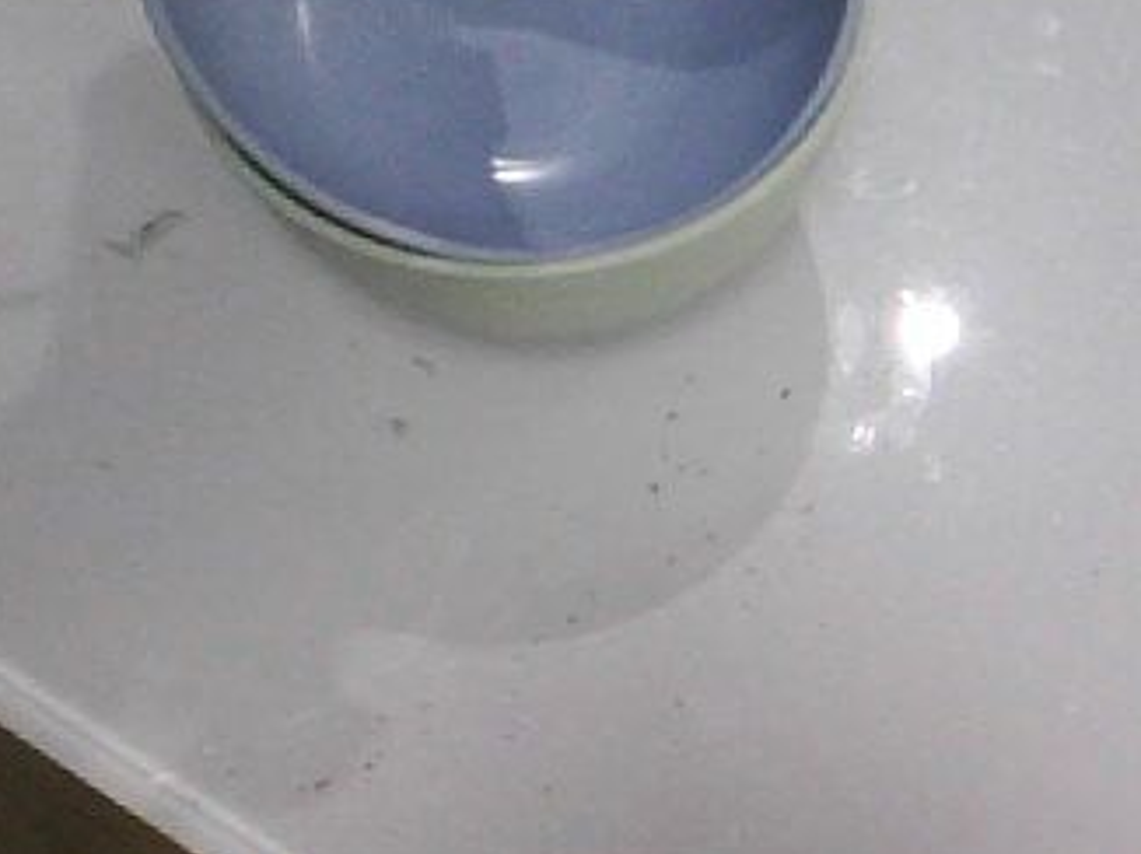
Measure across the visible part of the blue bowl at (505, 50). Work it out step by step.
Actual span ≈ 12.5 cm
Edges: (166, 52), (848, 52)
Span in pixels = 848 − 166 = 682 px
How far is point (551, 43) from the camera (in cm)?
38.3
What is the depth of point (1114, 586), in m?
0.353
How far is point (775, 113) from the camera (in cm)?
35.1
